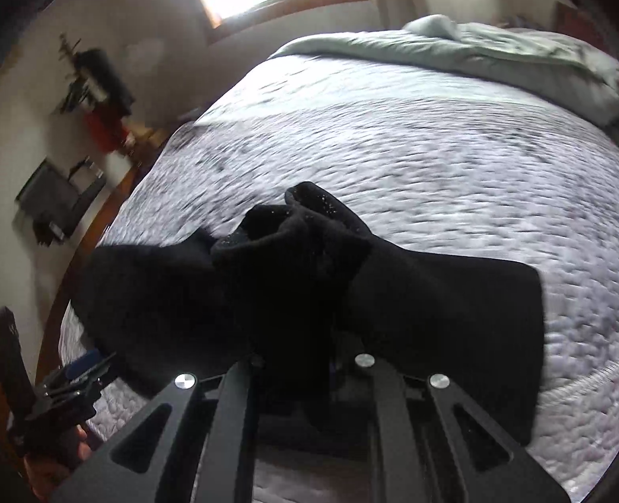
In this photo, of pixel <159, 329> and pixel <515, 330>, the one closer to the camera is pixel <515, 330>.
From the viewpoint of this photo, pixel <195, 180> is forty-five centimetres away.
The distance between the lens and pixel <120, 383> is twenty-one centimetres.
